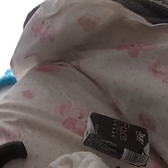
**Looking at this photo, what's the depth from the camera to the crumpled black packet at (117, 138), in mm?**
The distance between the lens and the crumpled black packet at (117, 138) is 163 mm.

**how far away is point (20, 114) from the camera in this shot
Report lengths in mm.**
Along the camera's viewing axis, point (20, 114) is 198 mm out.

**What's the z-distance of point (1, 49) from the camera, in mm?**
The camera is separated from point (1, 49) by 1480 mm.

